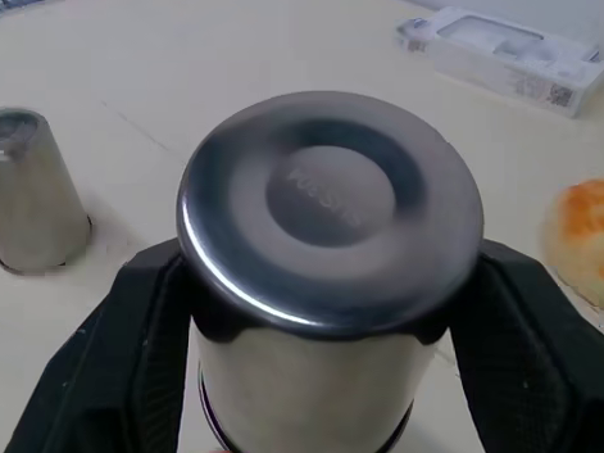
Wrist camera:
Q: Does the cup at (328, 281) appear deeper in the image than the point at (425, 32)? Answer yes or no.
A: No
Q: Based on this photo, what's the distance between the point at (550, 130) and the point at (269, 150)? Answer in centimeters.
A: Best guess: 43.5cm.
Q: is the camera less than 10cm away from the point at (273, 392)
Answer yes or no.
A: Yes
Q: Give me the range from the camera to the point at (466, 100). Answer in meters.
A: Roughly 0.484m.
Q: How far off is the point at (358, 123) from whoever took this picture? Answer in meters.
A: 0.092m or so.
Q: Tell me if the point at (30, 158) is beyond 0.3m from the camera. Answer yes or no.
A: No
